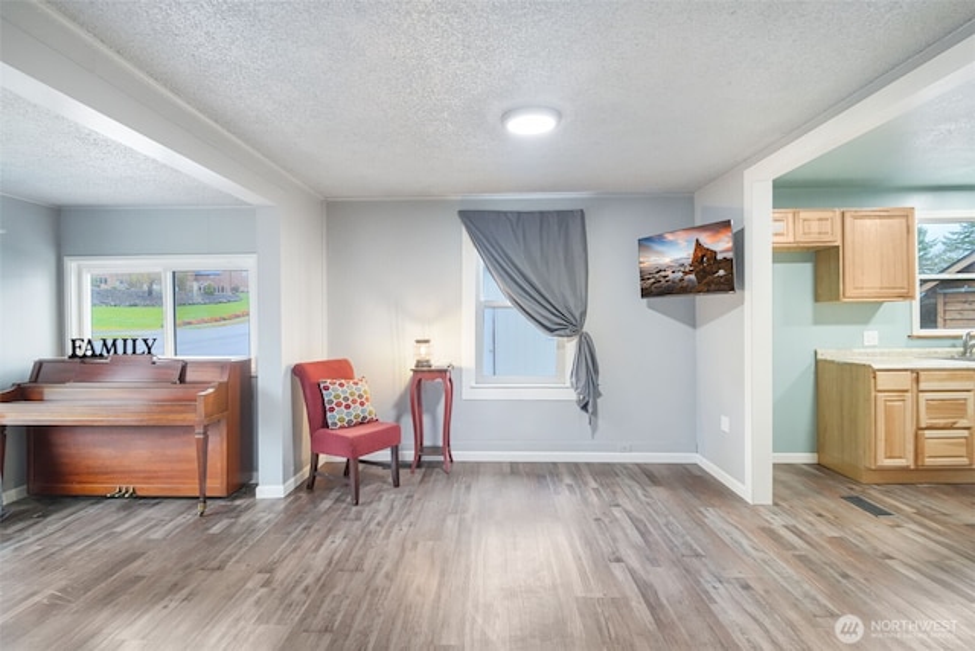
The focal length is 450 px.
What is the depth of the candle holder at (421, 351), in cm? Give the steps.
Endpoints: (423, 338), (423, 368)
Real span ≈ 26.4 cm
Span in pixels = 368 - 338 = 30 px
Distance = focal length * real span / span in pixels = 450 * 26.4 / 30 = 396.0 cm
